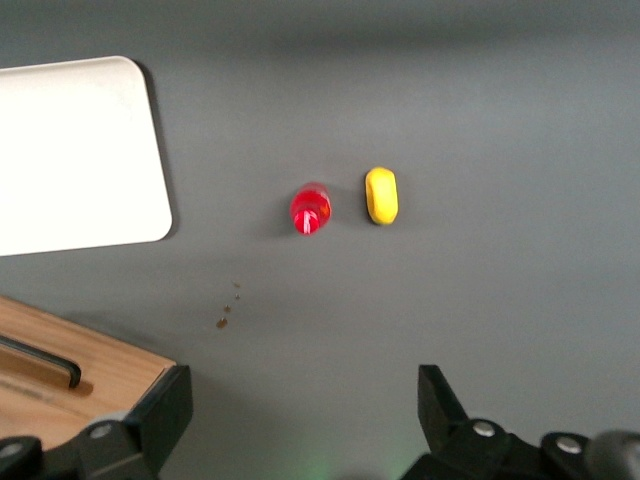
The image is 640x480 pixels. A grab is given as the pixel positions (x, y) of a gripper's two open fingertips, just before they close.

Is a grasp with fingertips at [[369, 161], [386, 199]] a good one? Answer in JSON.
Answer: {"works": false, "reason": "finger_hits_object"}

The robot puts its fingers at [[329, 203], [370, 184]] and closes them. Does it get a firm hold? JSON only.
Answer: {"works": false, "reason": "finger_hits_object"}

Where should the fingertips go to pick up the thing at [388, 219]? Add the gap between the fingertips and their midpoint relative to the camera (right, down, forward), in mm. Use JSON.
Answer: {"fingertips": [[359, 197], [400, 191]], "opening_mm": 61, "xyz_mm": [82, -67, 567]}

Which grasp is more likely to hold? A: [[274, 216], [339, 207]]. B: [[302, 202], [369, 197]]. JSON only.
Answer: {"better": "A", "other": "finger_hits_object"}

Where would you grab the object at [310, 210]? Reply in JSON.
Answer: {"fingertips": [[284, 229], [332, 203]]}

